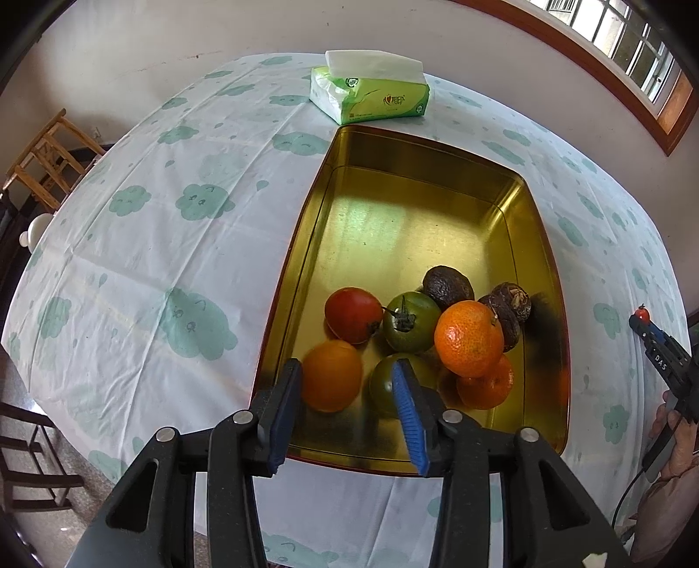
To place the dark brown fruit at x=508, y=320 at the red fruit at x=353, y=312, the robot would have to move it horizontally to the left in the image.
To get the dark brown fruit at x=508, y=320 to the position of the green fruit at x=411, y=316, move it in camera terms 6.2 centimeters left, 0.3 centimeters up and 0.2 centimeters forward.
